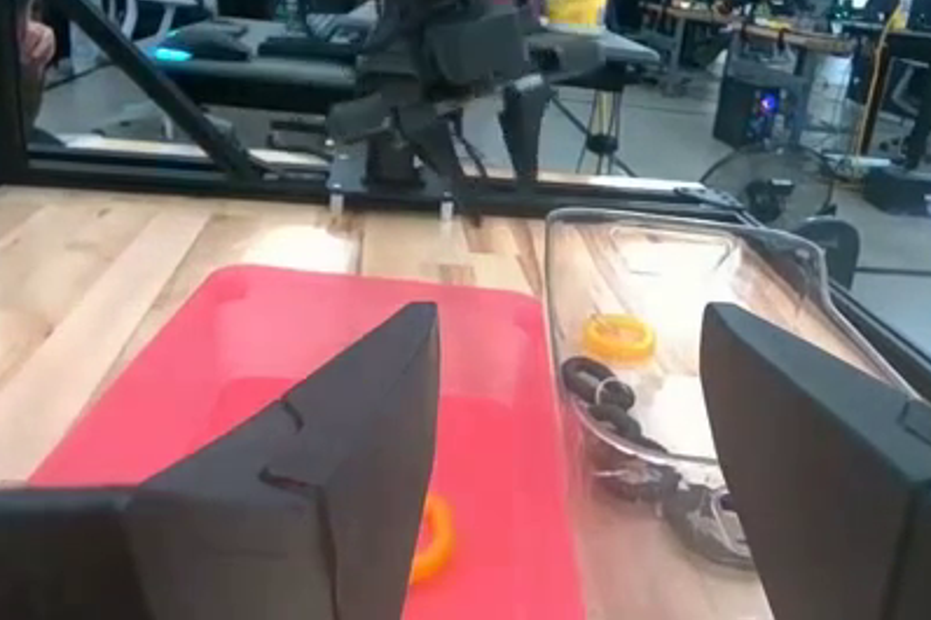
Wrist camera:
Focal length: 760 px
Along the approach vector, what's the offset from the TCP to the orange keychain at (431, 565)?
15.4 cm.
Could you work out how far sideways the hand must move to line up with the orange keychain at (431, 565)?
Left: 4.3 cm.
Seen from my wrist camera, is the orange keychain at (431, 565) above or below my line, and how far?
Down: 20.3 cm.
